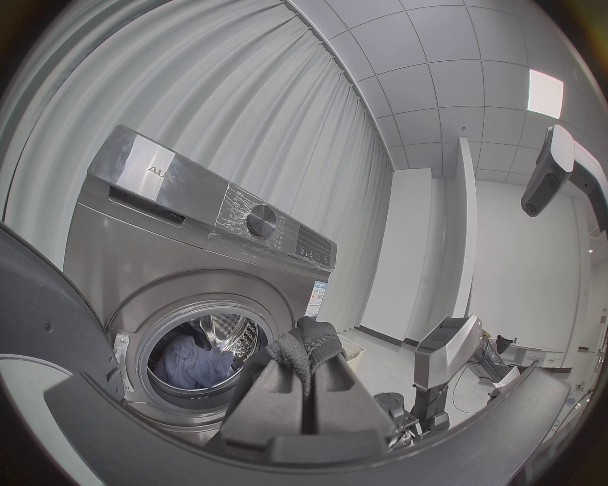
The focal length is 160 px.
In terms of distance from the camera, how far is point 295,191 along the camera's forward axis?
3.564 ft

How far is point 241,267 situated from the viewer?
11.51 inches

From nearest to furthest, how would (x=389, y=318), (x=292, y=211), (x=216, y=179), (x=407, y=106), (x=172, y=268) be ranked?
(x=172, y=268)
(x=216, y=179)
(x=292, y=211)
(x=407, y=106)
(x=389, y=318)

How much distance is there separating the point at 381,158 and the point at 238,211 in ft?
8.966

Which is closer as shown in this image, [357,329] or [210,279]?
[210,279]

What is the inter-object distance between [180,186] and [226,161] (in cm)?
67.6

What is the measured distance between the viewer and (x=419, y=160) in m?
2.330

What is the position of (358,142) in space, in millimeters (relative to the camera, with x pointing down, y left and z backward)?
(-1175, -640, -1689)

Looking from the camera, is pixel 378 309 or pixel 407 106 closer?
pixel 407 106

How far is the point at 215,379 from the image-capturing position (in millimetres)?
387

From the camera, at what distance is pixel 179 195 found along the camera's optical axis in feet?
0.648

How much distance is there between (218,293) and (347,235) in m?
1.517

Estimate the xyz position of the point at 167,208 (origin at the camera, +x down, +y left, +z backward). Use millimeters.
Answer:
(-47, 190, -186)

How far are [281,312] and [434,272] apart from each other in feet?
8.870

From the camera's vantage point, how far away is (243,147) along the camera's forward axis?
0.791 metres

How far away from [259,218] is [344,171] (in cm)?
145.4

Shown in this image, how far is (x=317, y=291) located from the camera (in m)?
0.468

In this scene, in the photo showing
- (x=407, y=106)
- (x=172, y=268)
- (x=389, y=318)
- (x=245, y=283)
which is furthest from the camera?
(x=389, y=318)

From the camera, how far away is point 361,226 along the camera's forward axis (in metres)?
1.870

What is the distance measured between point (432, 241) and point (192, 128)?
314.3 cm

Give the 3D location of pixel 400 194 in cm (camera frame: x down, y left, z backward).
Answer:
(-87.1, -173.8, -262.3)

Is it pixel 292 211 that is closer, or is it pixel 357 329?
pixel 292 211

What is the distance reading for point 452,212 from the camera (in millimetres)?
2172
